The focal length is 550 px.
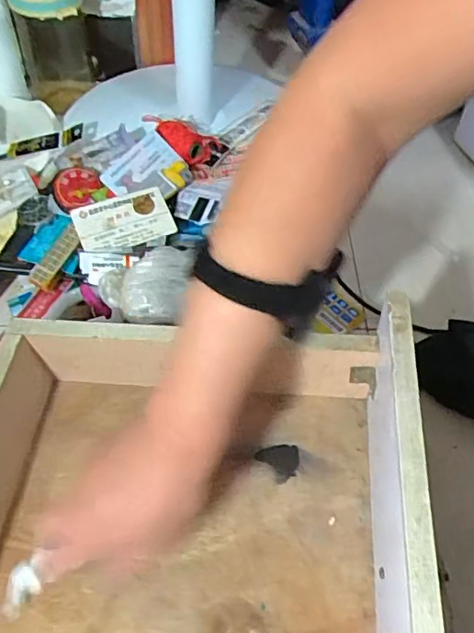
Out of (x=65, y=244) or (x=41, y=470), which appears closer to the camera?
(x=41, y=470)

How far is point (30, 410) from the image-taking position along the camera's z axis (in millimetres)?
479

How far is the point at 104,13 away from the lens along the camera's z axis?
0.68 meters

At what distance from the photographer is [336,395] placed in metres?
0.48

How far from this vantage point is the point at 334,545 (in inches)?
16.30

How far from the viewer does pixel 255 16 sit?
911 mm

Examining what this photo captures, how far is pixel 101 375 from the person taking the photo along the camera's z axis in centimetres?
48.7

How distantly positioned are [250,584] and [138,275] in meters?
0.26

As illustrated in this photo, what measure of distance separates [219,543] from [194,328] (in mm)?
187

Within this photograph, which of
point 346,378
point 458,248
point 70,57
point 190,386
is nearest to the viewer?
point 190,386

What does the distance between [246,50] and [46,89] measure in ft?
1.02

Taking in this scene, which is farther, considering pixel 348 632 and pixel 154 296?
pixel 154 296

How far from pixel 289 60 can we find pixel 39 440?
703 mm

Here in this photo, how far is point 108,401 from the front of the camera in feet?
1.61

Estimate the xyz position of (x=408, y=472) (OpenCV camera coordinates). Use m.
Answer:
(0.099, 0.090, 0.318)

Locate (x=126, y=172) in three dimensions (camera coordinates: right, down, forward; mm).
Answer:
(-111, -146, 552)

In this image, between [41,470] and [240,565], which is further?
[41,470]

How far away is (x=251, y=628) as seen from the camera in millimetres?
389

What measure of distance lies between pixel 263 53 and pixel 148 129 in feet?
1.21

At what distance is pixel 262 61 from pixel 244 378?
69.4cm

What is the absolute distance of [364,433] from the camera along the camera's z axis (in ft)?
1.52

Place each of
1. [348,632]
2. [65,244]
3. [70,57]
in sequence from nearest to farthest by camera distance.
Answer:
1. [348,632]
2. [65,244]
3. [70,57]

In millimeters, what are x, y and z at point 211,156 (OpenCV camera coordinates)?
(-27, -175, 592)
